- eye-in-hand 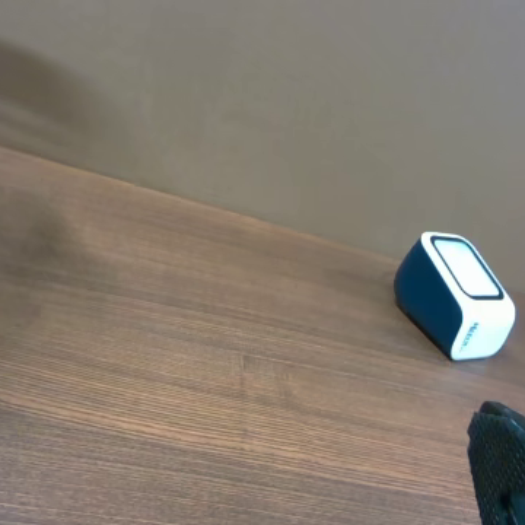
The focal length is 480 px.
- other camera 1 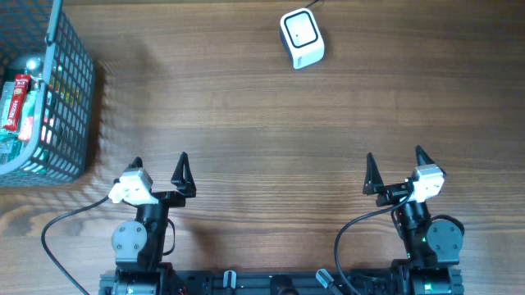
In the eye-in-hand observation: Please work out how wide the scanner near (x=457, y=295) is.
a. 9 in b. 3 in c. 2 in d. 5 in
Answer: d. 5 in
